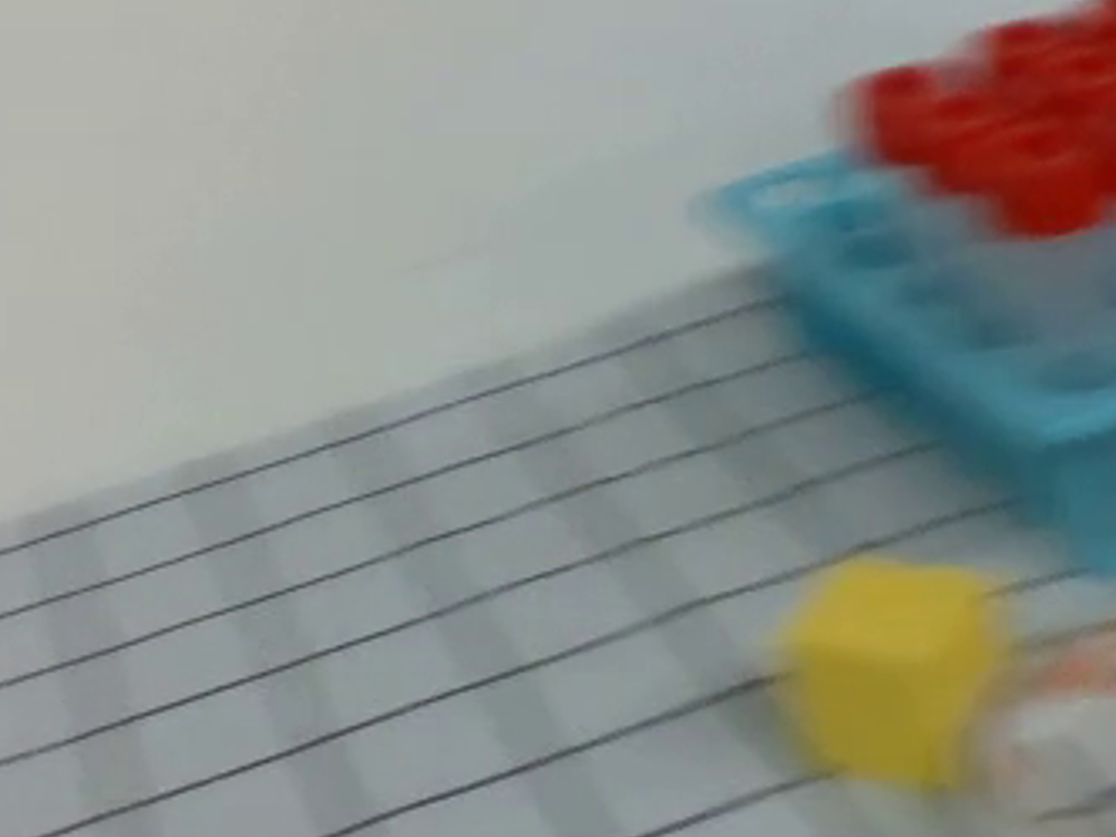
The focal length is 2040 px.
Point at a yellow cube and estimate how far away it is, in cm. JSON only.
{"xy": [895, 647], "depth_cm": 41.8}
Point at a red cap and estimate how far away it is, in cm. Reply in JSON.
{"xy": [1050, 183], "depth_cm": 43.5}
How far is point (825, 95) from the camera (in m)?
0.69
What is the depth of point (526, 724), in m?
0.49
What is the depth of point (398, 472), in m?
0.63
